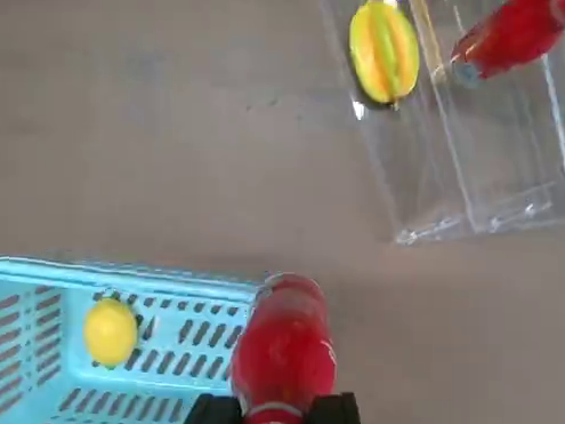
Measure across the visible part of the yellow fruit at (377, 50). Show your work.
True size ≈ 7.2 cm
Edges: (351, 57), (417, 42)
Size in the image = sqrt((417 - 351)^2 + (57 - 42)^2) = 68 px
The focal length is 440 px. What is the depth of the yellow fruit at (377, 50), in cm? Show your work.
Depth = focal length * true size / size in the image = 440 * 7.2 / 68 = 46.6 cm
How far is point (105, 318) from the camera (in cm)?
52.3
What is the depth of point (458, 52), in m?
0.43
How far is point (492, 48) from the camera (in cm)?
36.5
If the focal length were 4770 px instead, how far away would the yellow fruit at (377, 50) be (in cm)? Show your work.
Depth = focal length * true size / size in the image = 4770 * 7.2 / 68 = 505.1 cm
